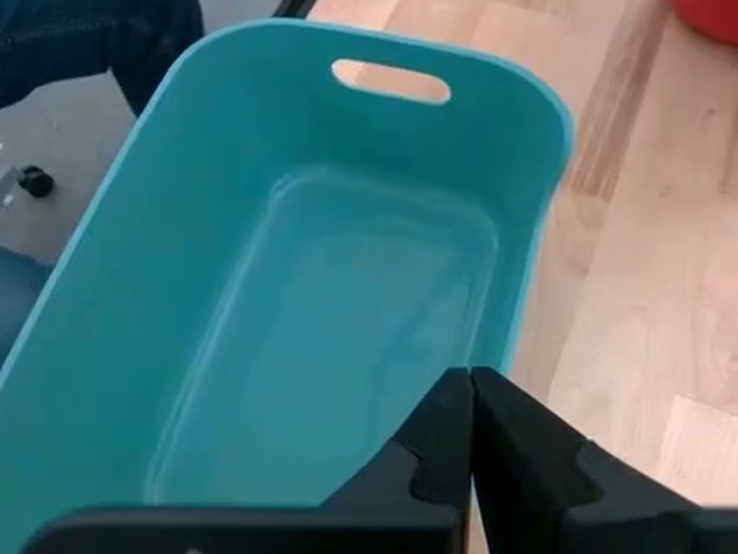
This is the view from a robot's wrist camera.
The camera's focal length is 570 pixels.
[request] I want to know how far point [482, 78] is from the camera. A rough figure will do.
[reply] 20 cm
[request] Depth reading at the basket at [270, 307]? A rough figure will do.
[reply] 26 cm
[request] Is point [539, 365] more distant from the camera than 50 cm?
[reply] nope
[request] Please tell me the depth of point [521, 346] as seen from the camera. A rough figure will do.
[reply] 23 cm
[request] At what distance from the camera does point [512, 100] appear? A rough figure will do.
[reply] 20 cm
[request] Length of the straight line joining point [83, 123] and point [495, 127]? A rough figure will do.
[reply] 143 cm
